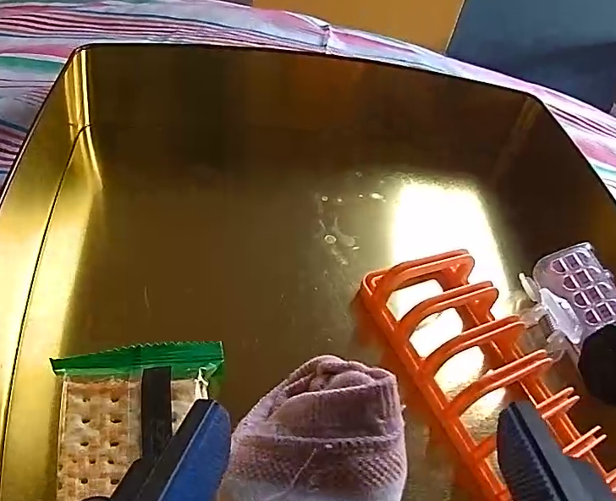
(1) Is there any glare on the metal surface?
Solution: Yes, a bright patch of light is reflected on it.
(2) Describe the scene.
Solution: A shiny gold-coloured container sits on a striped cloth. Inside are a packet of crackers, a rolled pinkish fabric item, an orange plastic rack and a clear plastic object. Dark gripper fingers reach in from the bottom of the view.
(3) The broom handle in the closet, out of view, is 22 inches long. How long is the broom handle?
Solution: 22 inches.
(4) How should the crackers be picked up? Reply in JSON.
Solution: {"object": "cracker packet", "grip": "gentle", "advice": "Hold it lightly by the sealed green edge and avoid squeezing, since the crackers can break."}
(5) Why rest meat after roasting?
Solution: Resting lets the juices settle back into the meat, so it stays moist when cut.
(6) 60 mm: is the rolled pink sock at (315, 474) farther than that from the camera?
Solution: Yep
